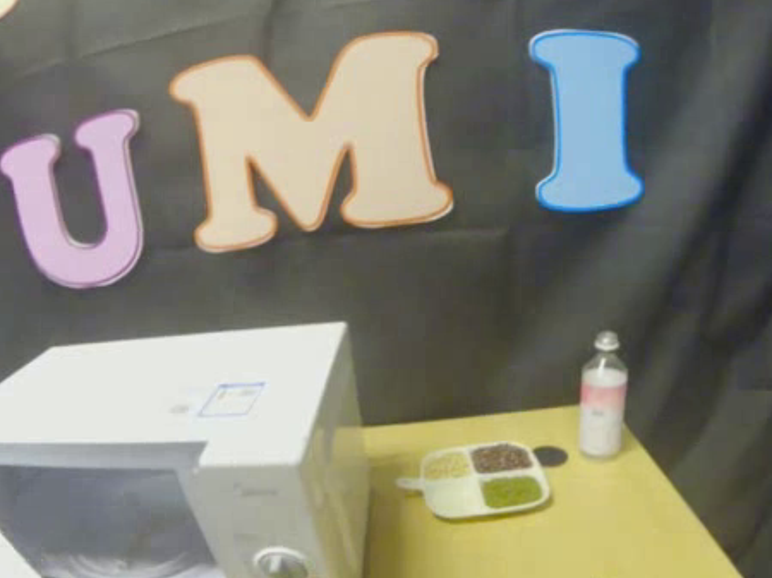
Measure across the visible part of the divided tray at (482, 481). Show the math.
Real size ≈ 16.5 cm
Edges: (421, 489), (545, 472)
Size in the image = √((545 − 421)² + (489 − 472)²) = 125 px
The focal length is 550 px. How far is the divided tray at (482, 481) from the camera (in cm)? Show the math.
Depth = focal length × real size ÷ size in the image = 550 × 16.5 ÷ 125 = 72.6 cm
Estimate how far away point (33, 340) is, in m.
0.761
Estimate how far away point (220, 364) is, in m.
0.530
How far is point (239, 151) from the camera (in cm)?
67.0
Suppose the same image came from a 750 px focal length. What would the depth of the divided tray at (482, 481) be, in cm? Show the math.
Depth = focal length × real size ÷ size in the image = 750 × 16.5 ÷ 125 = 99.0 cm
